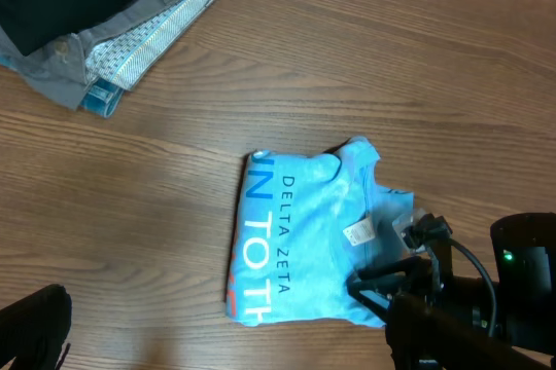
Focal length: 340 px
> In image coordinates, must the dark garment at (36, 21) move up or down to reach the blue fabric at (308, 195)?
down
> Which way must the dark garment at (36, 21) move to be centred horizontally in the photo, right or left?
right
> Which sideways move, left or right, lines the gripper up with the blue fabric at (308, 195)?
right
> Does a 570 millimetres forward stroke of the gripper carry the fingertips past the blue fabric at (308, 195)? True or false?
true
> If someone dragged the dark garment at (36, 21) to the blue fabric at (308, 195), would that drag bring the object closer to the camera or farther from it?
farther
